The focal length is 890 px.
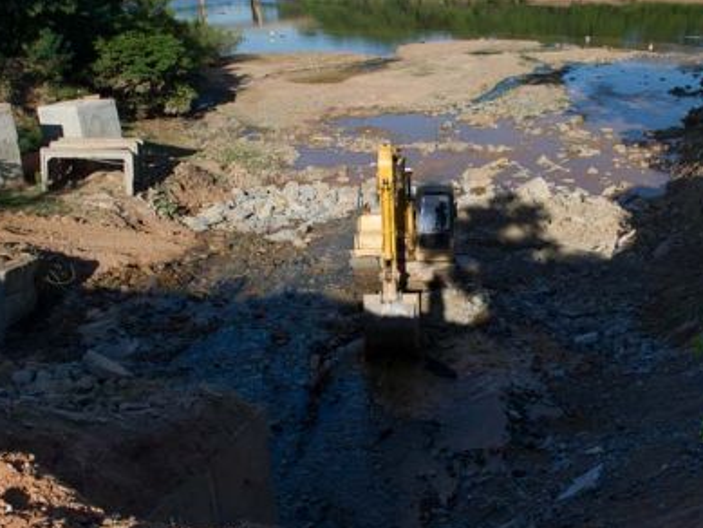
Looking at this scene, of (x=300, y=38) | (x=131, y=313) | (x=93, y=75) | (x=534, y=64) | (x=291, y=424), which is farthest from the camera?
(x=300, y=38)

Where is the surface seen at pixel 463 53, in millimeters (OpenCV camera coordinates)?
(6095, -11424, 48622)

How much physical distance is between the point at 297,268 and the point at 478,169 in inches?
370

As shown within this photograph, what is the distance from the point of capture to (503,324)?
12976mm

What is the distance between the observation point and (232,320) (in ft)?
47.1

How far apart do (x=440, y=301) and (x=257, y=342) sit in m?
2.82

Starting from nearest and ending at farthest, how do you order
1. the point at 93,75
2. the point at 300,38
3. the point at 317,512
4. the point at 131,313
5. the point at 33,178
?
the point at 317,512, the point at 131,313, the point at 33,178, the point at 93,75, the point at 300,38

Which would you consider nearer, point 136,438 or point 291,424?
point 136,438

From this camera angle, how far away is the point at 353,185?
23.2 meters

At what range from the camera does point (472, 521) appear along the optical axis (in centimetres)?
850

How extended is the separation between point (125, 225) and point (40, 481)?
13955 mm

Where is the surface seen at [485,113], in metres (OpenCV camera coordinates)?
(4.86, -5.48, 32.40)

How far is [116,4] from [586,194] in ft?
72.9

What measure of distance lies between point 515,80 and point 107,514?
37.3 metres

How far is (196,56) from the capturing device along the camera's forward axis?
3848 centimetres

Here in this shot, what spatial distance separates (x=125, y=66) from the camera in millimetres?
30903

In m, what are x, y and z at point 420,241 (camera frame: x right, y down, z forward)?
(1.01, -0.33, 13.14)

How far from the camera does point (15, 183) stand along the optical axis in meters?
19.6

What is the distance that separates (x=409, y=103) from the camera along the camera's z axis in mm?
35425

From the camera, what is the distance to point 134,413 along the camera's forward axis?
7.50 m

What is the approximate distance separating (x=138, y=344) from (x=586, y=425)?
6.70m

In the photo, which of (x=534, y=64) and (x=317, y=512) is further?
(x=534, y=64)

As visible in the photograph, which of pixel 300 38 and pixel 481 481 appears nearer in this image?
pixel 481 481
